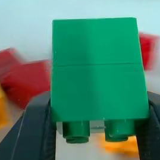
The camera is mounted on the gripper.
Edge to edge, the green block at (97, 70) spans thirty-three millimetres.
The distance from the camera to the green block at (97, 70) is eighty-five millimetres.
